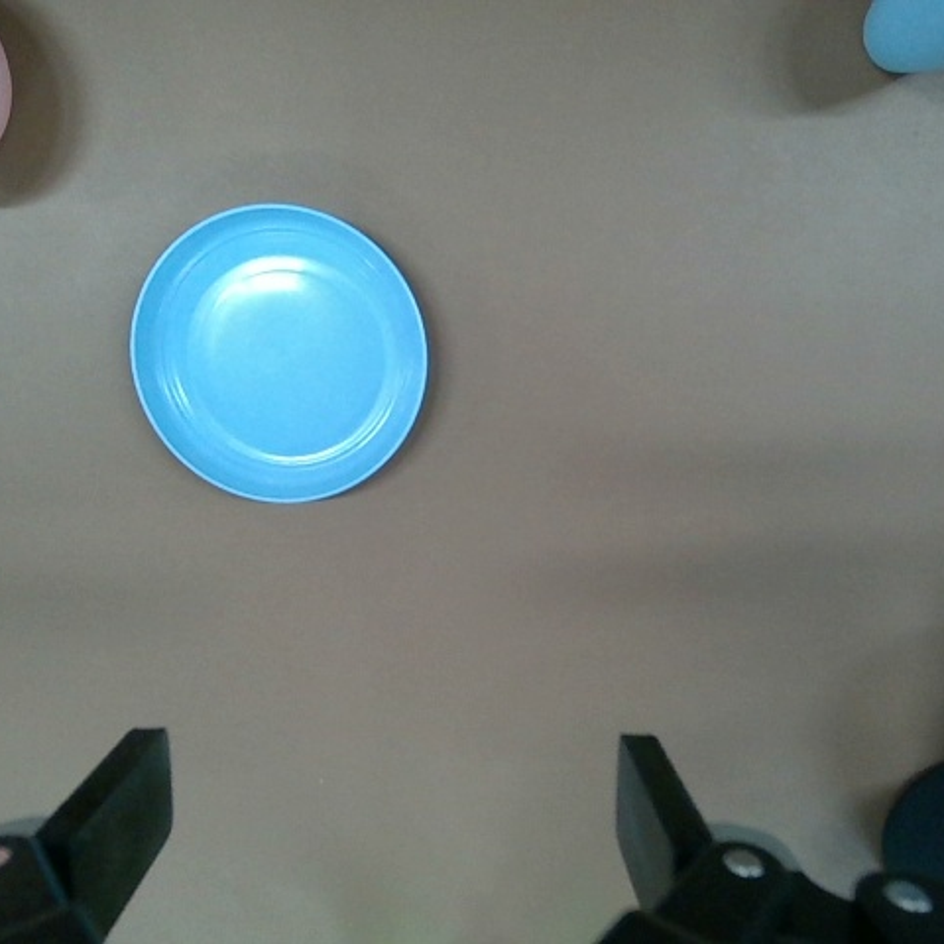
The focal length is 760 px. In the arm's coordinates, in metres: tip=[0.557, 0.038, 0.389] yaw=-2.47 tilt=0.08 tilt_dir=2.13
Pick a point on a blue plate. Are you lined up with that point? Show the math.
Blue plate: at (278, 329)
Spot straight below the gripper: (435, 452)
Gap right in the image ≈ -0.106 m
Gap up in the image ≈ 0.088 m
Image right, in the arm's axes = (cos(yaw), sin(yaw)) = (cos(-2.47), sin(-2.47)) = (-0.783, -0.622)
Image up, in the arm's axes = (-sin(yaw), cos(yaw)) = (0.622, -0.783)
Move = gap right * image right + gap up * image up = -0.106 * (-0.783, -0.622) + 0.088 * (0.622, -0.783) = (0.138, -0.003) m
Goal = tip + move = (0.557, 0.038) + (0.138, -0.003) = (0.695, 0.035) m
Length of the move = sqrt(0.138^2 + (-0.003)^2) = 0.138 m
Lined up (within 0.02 m)? 0.138 >= 0.02, so no
